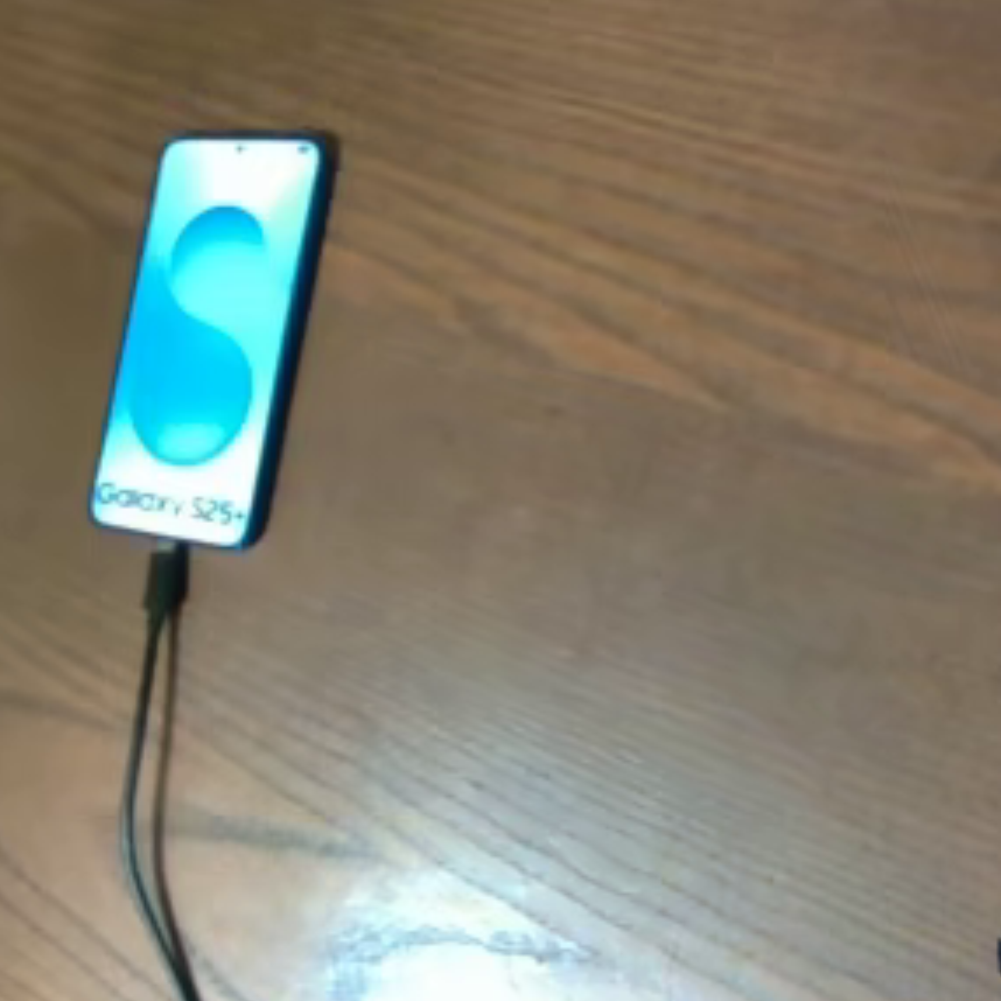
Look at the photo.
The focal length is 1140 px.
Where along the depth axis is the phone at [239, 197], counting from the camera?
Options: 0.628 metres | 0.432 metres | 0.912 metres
0.432 metres
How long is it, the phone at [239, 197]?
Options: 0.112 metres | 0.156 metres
0.156 metres
